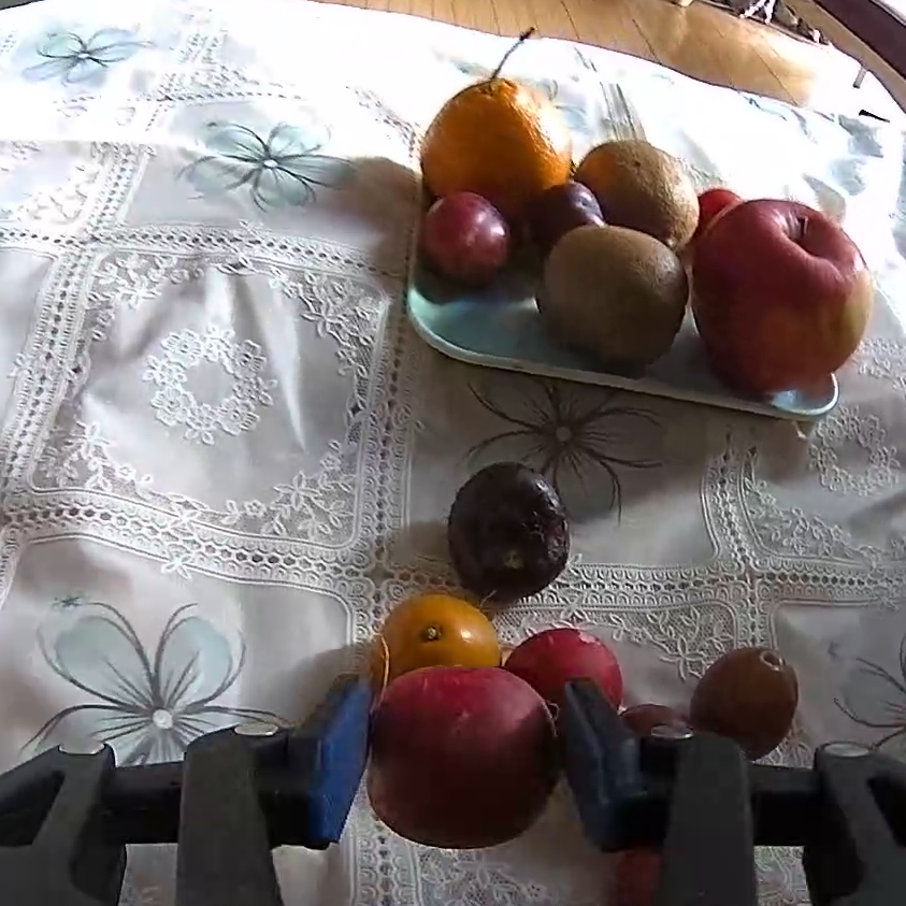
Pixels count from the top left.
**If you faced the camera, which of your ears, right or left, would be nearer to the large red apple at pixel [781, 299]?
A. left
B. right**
A.

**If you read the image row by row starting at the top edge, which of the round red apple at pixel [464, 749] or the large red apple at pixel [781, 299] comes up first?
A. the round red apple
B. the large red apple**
B.

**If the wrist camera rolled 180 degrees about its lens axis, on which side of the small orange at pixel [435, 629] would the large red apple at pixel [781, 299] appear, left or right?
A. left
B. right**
A.

